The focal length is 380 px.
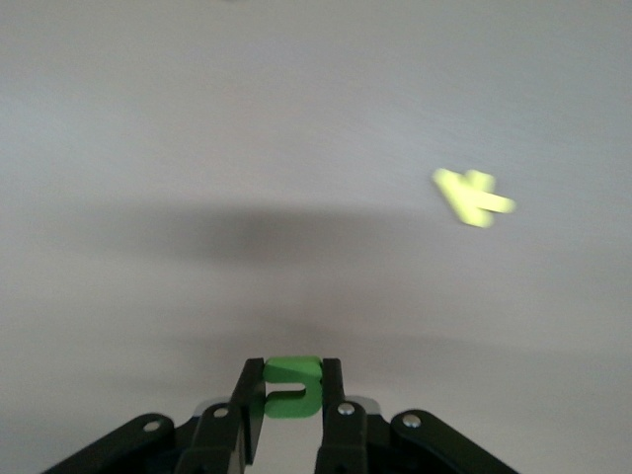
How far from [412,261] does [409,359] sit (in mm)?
58

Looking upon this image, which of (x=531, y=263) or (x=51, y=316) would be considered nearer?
(x=531, y=263)

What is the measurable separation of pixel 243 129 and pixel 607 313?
22.4cm

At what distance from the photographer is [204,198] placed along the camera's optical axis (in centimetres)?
21.9

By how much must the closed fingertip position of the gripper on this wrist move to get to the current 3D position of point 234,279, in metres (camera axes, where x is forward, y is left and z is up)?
(0.059, 0.038, 0.036)

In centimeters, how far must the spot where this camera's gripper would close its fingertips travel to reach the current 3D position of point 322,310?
6.1

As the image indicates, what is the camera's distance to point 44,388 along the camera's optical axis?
0.244 meters

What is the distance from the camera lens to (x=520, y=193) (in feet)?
0.665

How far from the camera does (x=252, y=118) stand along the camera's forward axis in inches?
8.33

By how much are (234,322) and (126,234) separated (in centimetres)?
8.3

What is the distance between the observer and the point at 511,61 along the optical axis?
19.6 centimetres

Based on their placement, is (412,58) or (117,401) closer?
(412,58)

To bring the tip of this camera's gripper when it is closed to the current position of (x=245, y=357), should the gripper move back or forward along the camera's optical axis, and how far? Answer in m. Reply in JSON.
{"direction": "forward", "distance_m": 0.064}

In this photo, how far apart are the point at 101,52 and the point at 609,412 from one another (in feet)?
1.150

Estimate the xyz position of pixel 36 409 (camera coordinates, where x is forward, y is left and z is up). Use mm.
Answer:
(246, 183, -111)

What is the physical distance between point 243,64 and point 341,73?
5.4cm

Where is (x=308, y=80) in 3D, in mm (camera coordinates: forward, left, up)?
(206, 5, 86)

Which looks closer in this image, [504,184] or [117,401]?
[504,184]

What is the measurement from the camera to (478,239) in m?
0.207

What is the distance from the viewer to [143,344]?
0.233 metres

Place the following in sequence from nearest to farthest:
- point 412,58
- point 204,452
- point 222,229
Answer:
point 204,452, point 412,58, point 222,229

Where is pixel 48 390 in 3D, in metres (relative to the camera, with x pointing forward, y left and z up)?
(0.244, 0.173, -0.098)

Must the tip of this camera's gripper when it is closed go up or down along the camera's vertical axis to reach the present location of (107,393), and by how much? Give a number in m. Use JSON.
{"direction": "down", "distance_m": 0.038}

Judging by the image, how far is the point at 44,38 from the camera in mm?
217

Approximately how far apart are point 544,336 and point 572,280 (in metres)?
0.034

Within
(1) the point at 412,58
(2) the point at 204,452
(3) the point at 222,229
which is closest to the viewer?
(2) the point at 204,452

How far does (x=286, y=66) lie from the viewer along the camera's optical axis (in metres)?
0.207
